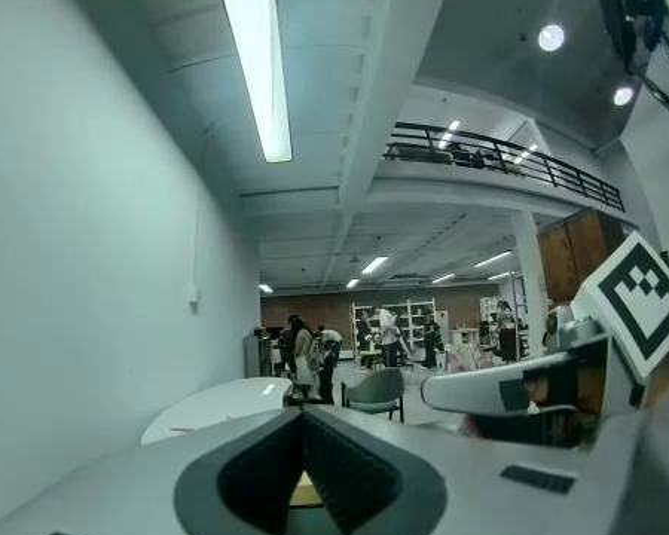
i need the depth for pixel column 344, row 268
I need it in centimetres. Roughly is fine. Approx. 496 cm
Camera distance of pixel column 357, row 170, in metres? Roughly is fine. Approx. 1.86 m
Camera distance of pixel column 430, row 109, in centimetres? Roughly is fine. Approx. 276 cm
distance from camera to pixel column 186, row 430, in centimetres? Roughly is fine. Approx. 57 cm
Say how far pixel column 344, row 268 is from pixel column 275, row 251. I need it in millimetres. Approx. 1572 mm
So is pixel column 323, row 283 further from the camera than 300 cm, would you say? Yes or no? Yes
